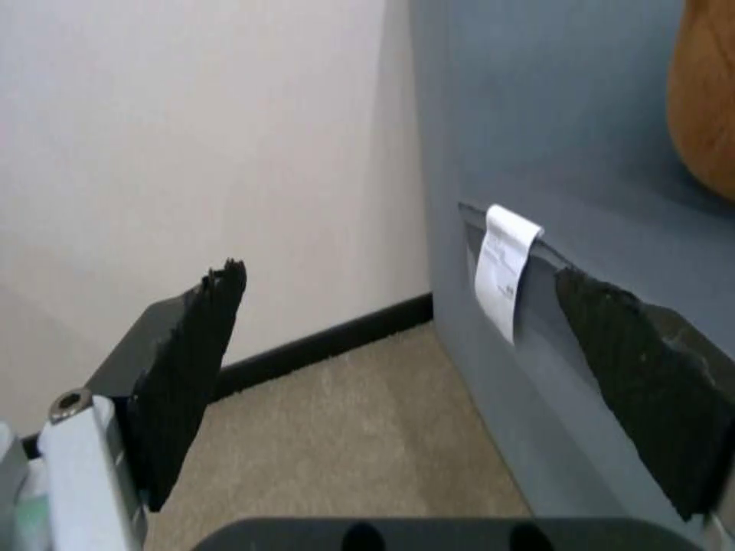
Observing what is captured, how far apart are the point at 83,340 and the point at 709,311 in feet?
2.722

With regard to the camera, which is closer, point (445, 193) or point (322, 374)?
point (445, 193)

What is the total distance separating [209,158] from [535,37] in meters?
0.507

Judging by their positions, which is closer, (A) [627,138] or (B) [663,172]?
(B) [663,172]

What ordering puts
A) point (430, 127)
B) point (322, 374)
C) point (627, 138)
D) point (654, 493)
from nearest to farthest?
point (654, 493) < point (627, 138) < point (430, 127) < point (322, 374)

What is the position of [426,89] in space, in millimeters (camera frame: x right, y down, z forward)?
(92, -226, 593)

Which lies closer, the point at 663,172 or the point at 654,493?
the point at 654,493

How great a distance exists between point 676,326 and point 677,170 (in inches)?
15.37

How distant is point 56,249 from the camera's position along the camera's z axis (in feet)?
1.948

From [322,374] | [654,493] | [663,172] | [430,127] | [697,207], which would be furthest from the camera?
[322,374]

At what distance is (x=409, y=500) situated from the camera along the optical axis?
53.4 cm

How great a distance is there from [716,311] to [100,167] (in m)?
0.728

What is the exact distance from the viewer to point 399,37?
61.9 cm

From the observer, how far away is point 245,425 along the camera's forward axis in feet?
2.254

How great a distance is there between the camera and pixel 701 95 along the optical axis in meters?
0.296

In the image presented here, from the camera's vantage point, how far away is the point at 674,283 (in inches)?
9.40

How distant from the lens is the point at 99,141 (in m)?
0.562

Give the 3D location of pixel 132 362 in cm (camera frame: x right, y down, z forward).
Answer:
(-5.1, 1.4, 8.0)

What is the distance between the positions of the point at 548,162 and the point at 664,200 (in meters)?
0.175

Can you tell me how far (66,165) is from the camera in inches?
22.07

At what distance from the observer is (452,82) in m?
0.496

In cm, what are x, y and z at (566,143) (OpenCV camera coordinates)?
(28.5, -14.6, 53.3)

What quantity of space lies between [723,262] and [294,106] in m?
0.554
